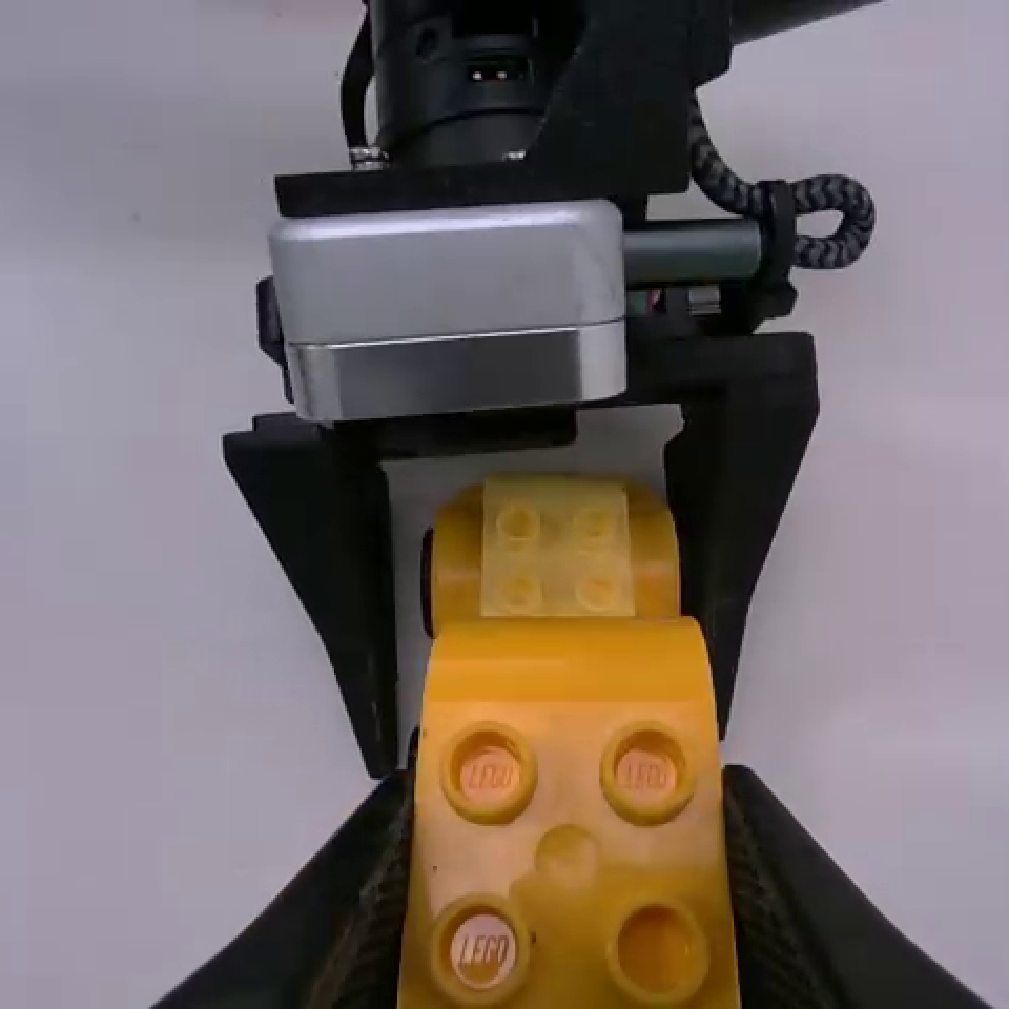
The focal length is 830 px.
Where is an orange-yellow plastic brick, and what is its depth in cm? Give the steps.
Position in the image: (568, 846)
Edges: (417, 813), (719, 813)
Apparent size = 719 − 417 = 302 px
Physical size ≈ 3.1 cm
Distance = focal length × physical size ÷ apparent size = 830 × 3.1 ÷ 302 = 8.5 cm
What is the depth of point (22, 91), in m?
0.310
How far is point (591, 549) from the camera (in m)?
0.155
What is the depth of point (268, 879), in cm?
17.7
